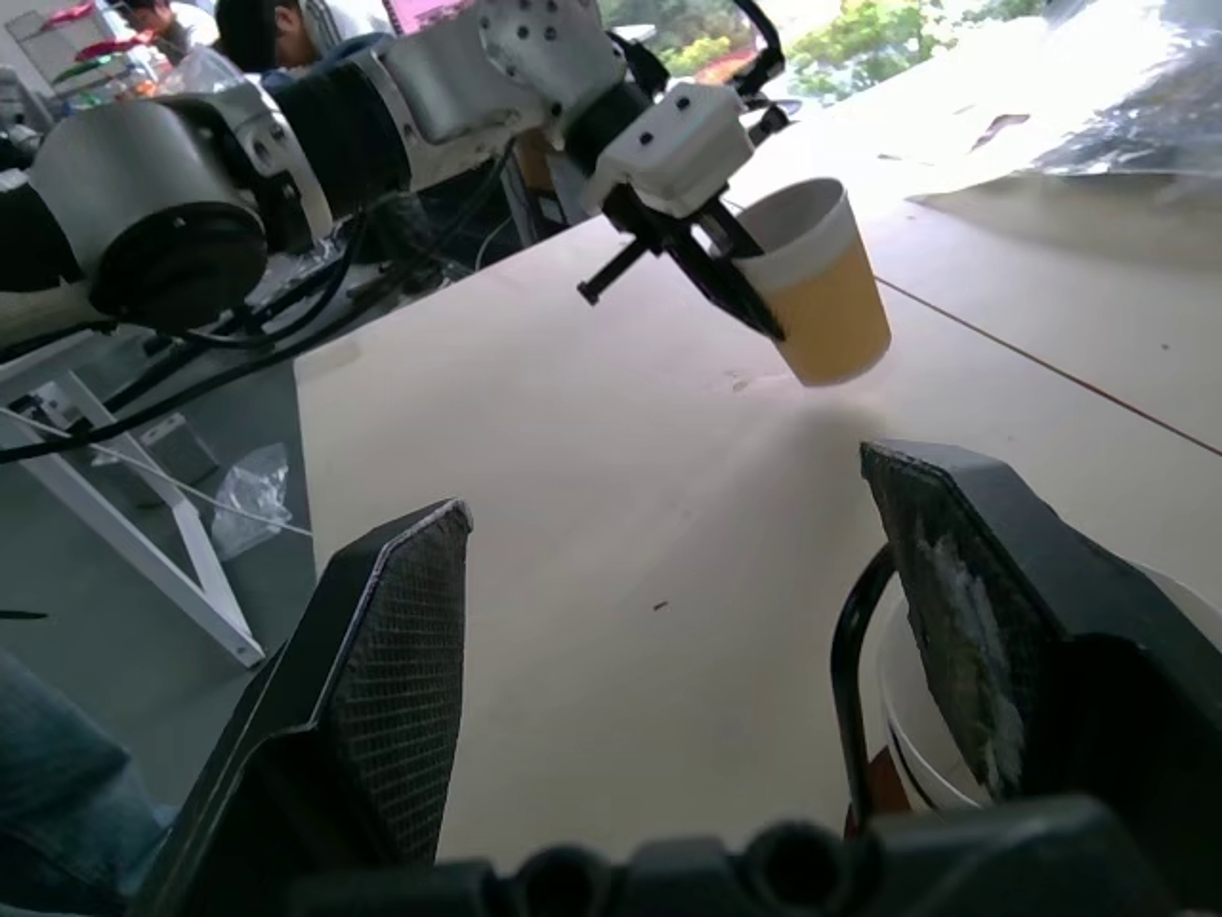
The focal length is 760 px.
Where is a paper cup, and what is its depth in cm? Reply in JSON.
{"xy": [812, 276], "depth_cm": 34.4}
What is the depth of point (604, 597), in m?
0.355
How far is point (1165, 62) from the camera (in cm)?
47.6
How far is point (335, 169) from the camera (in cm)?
30.4
